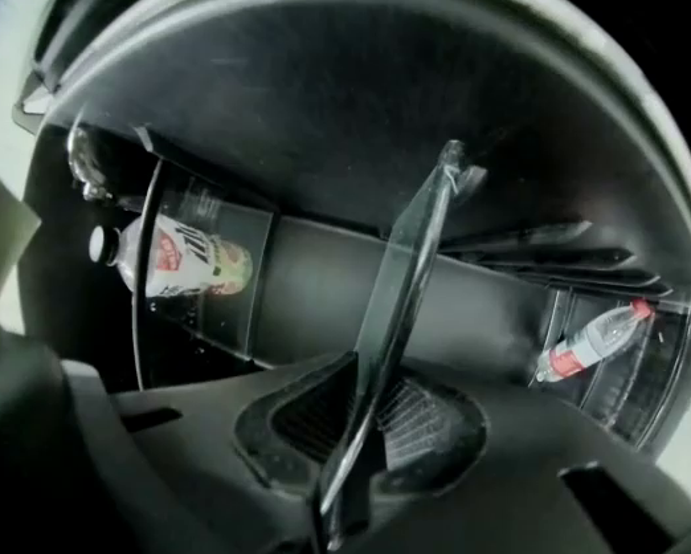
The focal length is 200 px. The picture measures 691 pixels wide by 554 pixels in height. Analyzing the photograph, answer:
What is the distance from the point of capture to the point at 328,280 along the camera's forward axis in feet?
1.094

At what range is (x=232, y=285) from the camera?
0.293 m

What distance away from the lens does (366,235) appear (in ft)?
1.036

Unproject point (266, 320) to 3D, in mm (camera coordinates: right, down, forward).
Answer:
(-143, 79, 354)

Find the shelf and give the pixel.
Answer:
(407, 273)

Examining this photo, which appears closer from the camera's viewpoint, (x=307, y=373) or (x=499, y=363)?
(x=307, y=373)

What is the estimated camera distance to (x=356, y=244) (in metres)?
0.321

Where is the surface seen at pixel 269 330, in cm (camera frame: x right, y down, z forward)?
(-13.9, 9.8, 35.5)

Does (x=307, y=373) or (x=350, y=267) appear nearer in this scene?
(x=307, y=373)

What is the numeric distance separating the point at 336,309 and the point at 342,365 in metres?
0.238

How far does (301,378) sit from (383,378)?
3.7 centimetres

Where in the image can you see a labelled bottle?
(182,259)

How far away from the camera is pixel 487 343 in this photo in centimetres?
32.2

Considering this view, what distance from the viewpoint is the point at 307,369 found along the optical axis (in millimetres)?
88

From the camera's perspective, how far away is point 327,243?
32.7cm

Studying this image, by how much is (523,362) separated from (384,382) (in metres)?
0.442

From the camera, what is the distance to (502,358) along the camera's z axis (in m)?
0.320

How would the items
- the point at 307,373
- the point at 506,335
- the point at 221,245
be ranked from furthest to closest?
the point at 506,335 → the point at 221,245 → the point at 307,373

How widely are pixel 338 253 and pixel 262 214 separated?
150 millimetres
